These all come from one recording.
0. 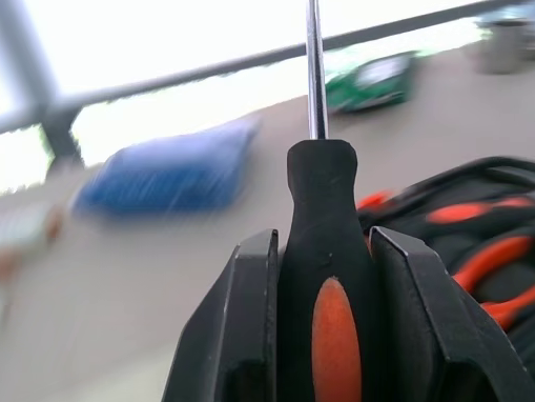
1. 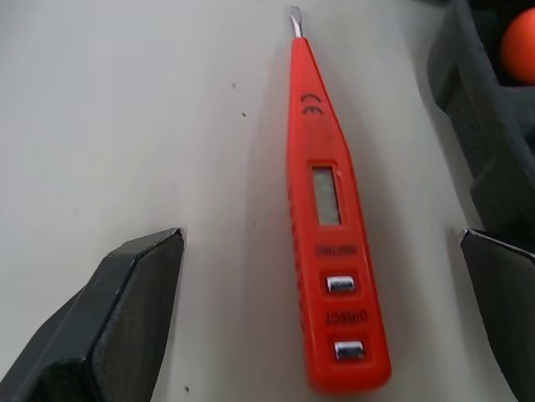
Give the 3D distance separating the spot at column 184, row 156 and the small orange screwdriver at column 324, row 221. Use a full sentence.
The 3D distance between the spot at column 184, row 156 and the small orange screwdriver at column 324, row 221 comes to 0.04 metres.
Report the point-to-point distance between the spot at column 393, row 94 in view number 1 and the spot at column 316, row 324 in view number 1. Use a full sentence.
distance from the spot at column 393, row 94 in view number 1 to the spot at column 316, row 324 in view number 1 is roughly 0.08 metres
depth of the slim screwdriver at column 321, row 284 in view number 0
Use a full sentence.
The camera sees the slim screwdriver at column 321, row 284 in view number 0 at a depth of 0.08 metres.
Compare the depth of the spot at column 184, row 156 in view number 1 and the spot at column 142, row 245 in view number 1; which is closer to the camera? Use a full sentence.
In the depth comparison of the spot at column 184, row 156 in view number 1 and the spot at column 142, row 245 in view number 1, the closer one is the spot at column 142, row 245 in view number 1.
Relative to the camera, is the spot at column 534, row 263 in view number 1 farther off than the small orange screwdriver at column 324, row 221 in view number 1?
Nope
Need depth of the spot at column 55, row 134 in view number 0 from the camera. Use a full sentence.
The distance from the camera to the spot at column 55, row 134 in view number 0 is 0.72 metres.
